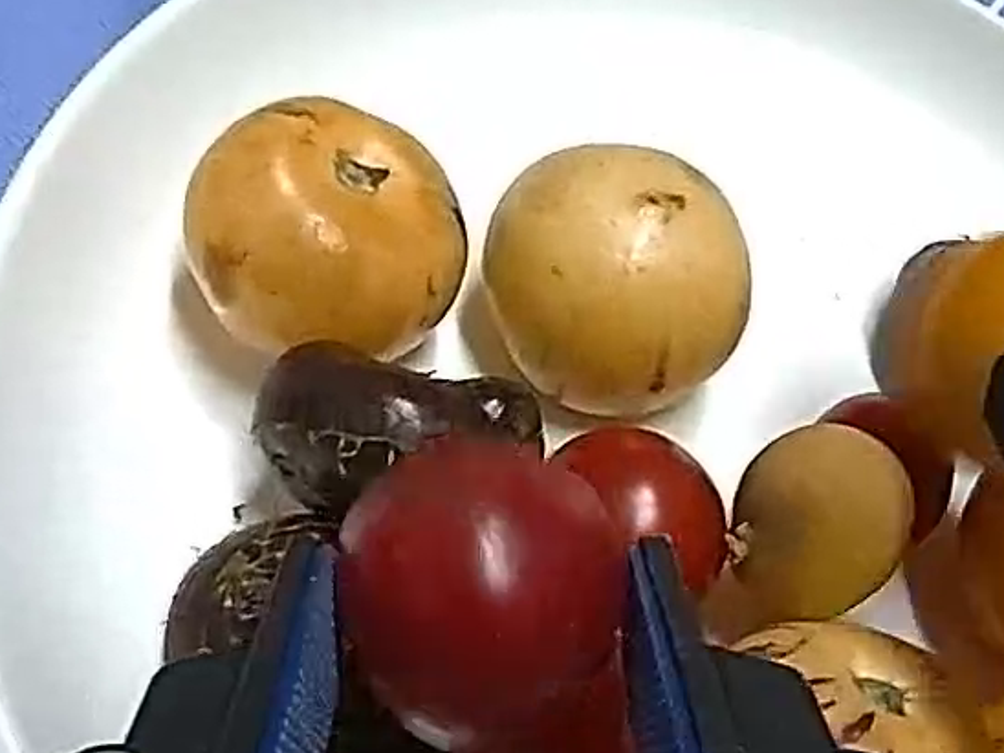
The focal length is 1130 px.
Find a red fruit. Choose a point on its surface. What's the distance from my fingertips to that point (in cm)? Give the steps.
Where the fingertips would meet: pixel (480, 577), depth: about 13.1 cm
Red fruit: pixel (482, 561), depth: about 11.1 cm
Ahead = object depth - fingertip depth = 11.1 - 13.1 = -2.0 cm
Right of the fingertips: about 0.0 cm
Down from the fingertips: about -0.7 cm
Straight-line distance = sqrt(ahead^2 + right^2 + down^2) = sqrt((-2.0)^2 + 0.0^2 + (-0.7)^2) = 2.1 cm
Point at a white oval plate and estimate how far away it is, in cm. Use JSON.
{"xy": [840, 90], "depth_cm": 24.9}
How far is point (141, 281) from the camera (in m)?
0.18
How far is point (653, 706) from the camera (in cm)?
9.8
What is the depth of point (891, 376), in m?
0.19
